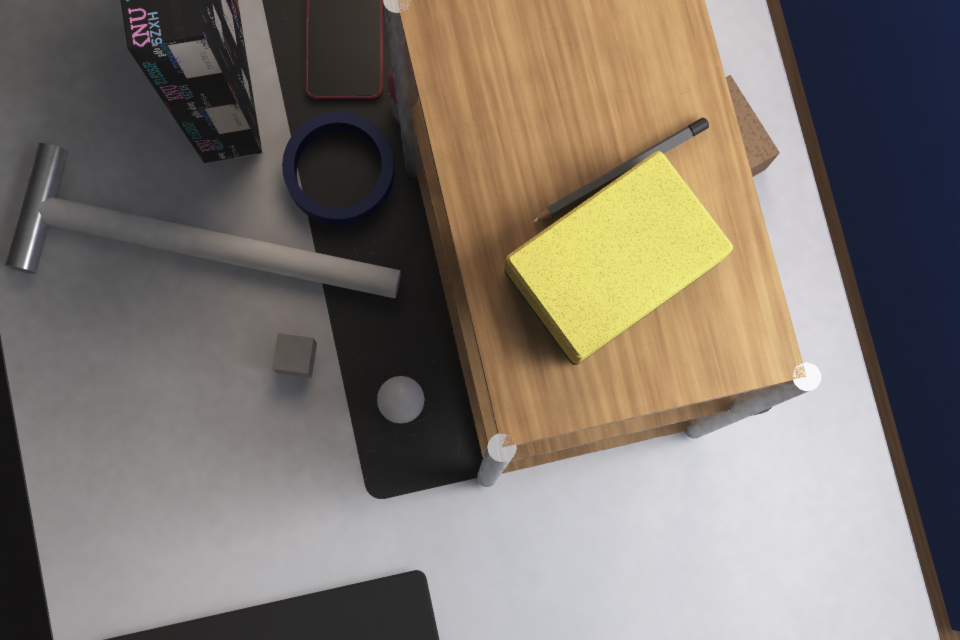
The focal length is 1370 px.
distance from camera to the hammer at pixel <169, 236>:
116.4 centimetres.
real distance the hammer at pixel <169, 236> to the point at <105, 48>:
19.2 centimetres.
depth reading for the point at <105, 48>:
121.7 centimetres.
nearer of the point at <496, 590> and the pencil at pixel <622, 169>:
The pencil at pixel <622, 169>.
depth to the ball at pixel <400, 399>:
113.1 centimetres.
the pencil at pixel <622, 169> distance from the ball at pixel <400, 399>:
39.0 centimetres.
